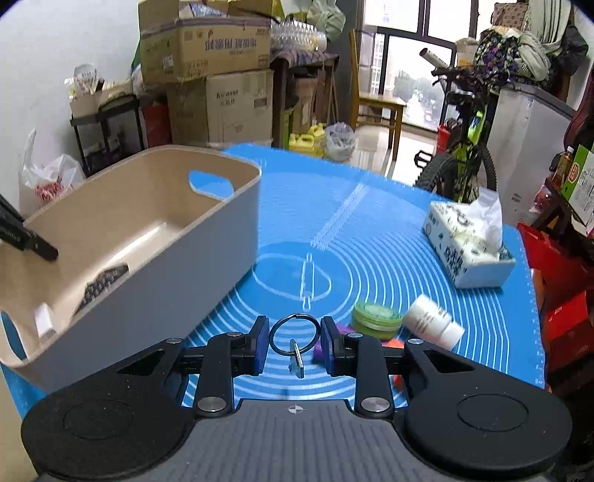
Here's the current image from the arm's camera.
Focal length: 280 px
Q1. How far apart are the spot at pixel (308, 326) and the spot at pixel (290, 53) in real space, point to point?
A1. 1209 millimeters.

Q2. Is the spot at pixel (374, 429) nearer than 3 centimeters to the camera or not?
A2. No.

